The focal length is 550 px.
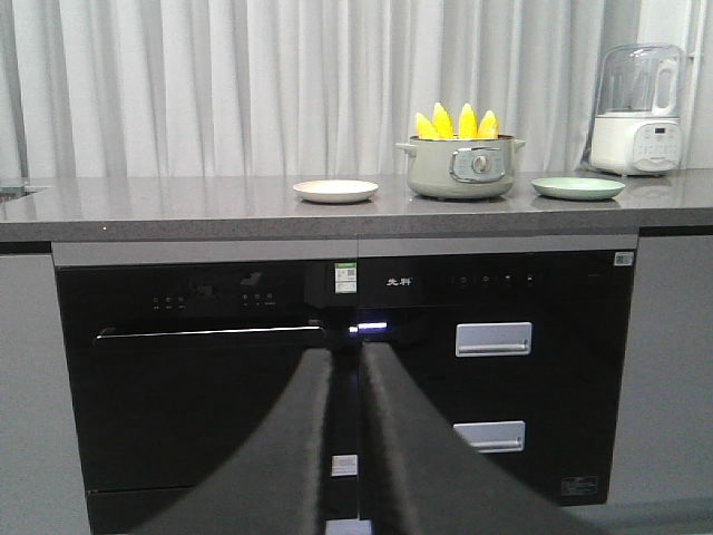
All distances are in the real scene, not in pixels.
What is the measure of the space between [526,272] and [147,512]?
969mm

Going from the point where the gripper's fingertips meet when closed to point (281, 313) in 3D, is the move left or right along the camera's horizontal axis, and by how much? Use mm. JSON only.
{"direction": "left", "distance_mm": 131}

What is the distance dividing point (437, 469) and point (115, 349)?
3.816 feet

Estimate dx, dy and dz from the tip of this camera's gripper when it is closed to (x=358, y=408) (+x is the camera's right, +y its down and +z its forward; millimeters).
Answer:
(29, 328, 1089)

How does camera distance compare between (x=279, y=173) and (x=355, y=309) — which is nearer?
(x=355, y=309)

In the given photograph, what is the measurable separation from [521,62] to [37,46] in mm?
1403

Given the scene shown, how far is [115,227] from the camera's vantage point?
107.0 cm

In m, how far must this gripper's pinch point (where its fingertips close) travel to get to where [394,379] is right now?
0.023

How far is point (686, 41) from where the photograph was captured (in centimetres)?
164.9

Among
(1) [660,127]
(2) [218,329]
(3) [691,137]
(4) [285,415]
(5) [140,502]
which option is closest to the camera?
(4) [285,415]

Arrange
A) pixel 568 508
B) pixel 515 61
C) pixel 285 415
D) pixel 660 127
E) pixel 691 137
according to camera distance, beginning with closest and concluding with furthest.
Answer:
pixel 285 415
pixel 568 508
pixel 660 127
pixel 515 61
pixel 691 137

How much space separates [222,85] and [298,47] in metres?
0.247

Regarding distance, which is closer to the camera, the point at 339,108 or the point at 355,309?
the point at 355,309

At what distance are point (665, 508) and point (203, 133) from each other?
5.199 feet

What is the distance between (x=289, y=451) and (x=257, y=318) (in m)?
1.084

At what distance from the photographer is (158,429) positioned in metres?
1.171

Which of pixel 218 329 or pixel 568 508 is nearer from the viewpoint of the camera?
pixel 218 329

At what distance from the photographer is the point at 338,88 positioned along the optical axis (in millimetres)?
1646

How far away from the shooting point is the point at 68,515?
1213mm

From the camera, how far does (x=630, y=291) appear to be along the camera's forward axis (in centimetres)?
119.6

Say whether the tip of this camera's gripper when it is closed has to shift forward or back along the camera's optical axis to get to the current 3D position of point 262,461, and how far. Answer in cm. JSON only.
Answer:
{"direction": "back", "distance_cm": 4.5}

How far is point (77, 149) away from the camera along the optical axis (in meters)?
1.659

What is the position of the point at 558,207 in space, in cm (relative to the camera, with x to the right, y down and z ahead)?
(44.2, -7.5, 115.1)

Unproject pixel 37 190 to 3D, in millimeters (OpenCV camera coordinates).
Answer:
(-794, -140, 1443)

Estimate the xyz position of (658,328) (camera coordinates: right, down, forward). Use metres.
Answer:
(0.684, 0.183, 1.219)

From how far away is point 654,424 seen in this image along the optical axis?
1.280 m

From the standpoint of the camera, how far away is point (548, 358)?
1220 mm
